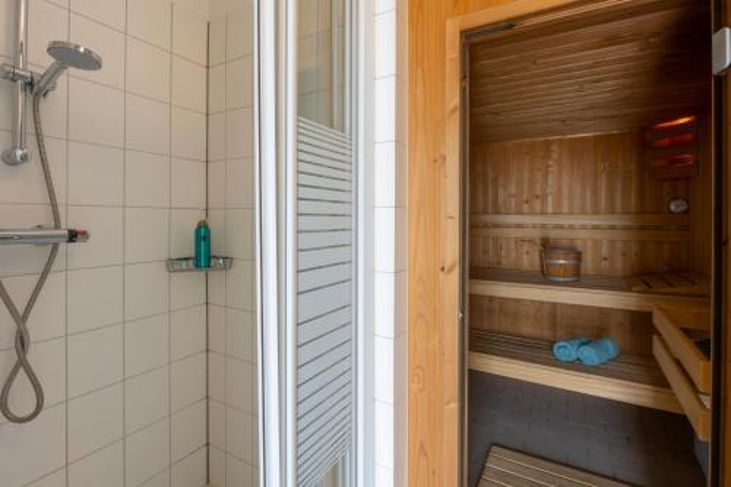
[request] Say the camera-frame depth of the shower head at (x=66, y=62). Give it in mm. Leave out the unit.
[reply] 1101
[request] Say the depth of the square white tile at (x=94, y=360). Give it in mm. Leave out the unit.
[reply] 1371
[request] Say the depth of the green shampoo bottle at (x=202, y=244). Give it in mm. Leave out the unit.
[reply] 1561
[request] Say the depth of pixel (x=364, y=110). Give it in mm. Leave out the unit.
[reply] 1141
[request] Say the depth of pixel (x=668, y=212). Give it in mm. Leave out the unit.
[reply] 2100
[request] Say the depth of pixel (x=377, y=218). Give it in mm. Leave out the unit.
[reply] 1192
